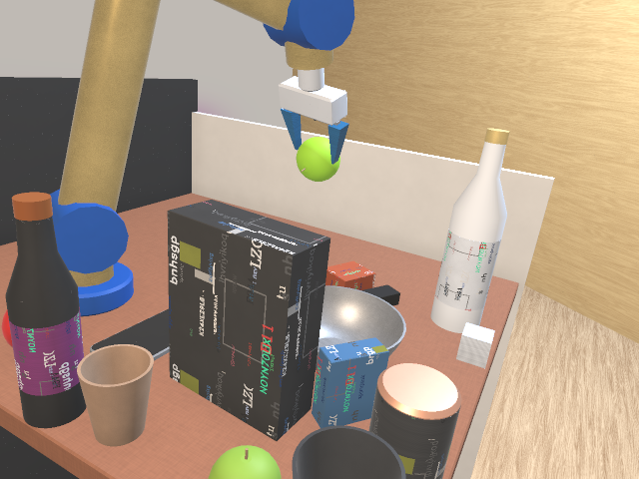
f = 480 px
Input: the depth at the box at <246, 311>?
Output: 47.1 cm.
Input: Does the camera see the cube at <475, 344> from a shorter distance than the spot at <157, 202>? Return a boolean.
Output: True
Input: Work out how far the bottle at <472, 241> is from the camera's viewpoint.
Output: 68.5 cm.
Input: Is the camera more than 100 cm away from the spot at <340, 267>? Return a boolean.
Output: False
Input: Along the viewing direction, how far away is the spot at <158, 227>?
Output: 102.2 cm.
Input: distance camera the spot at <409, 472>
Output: 41.5 cm.
